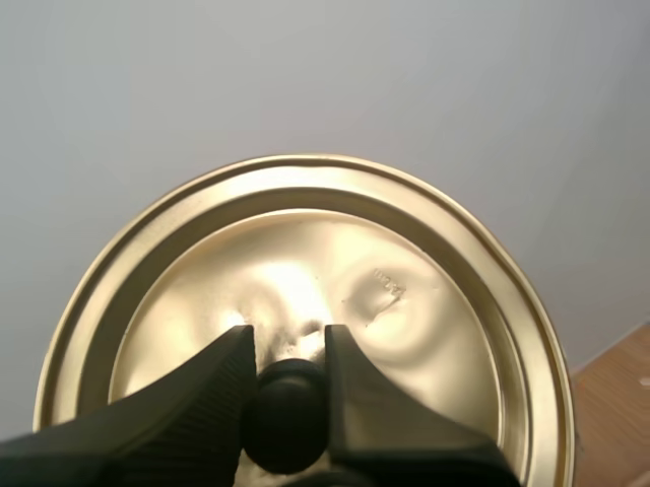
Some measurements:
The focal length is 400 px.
Operator: Tell me the distance from the viewpoint to the surface at 325,41. Answer in inches.
Robot: 11.9
Operator: Is the surface at 312,283 in front of the surface at 280,90, as seen from the camera? Write 1 for yes and 0 for no.
Robot: 1
Operator: Can you measure the surface at 504,287 to the surface at 42,62 (inches)?
Robot: 12.3
Operator: Tell me which of the surface at 42,62 and the surface at 244,226 is more distant from the lens.
Robot: surface at 42,62
Operator: Please report the distance between the lens and the surface at 504,287. Answer in inches.
Robot: 5.0
